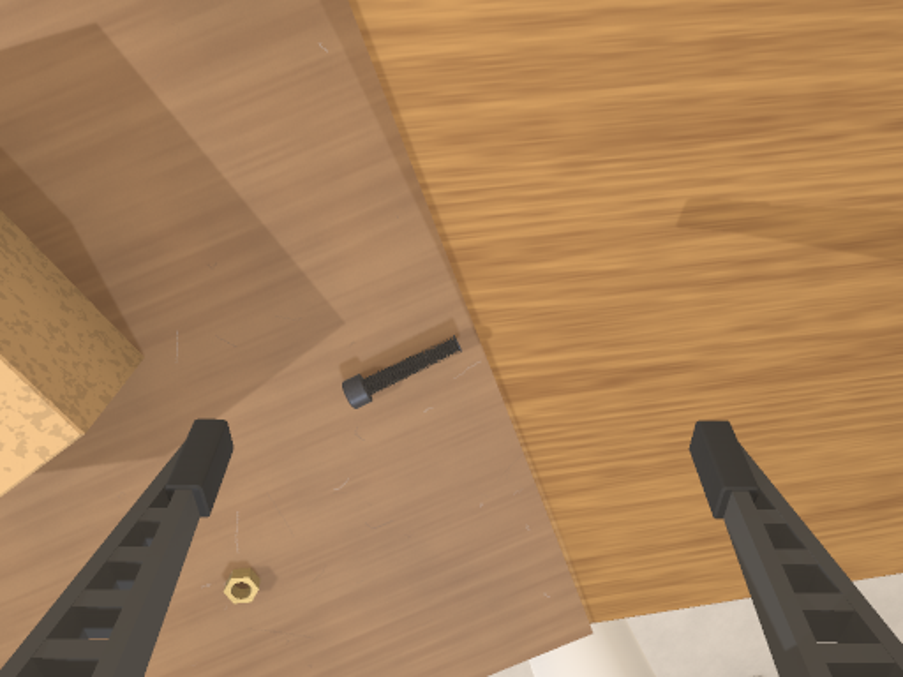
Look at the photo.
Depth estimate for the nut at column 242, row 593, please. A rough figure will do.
About 0.31 m from the camera.

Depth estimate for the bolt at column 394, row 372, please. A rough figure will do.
About 0.29 m from the camera.

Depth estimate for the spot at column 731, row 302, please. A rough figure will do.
About 0.31 m from the camera.

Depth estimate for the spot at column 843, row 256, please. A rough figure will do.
About 0.31 m from the camera.

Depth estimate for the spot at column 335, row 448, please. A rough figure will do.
About 0.30 m from the camera.

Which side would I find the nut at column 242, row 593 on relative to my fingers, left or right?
Pretty sure it's left.

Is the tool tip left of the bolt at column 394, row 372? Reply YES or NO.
NO.

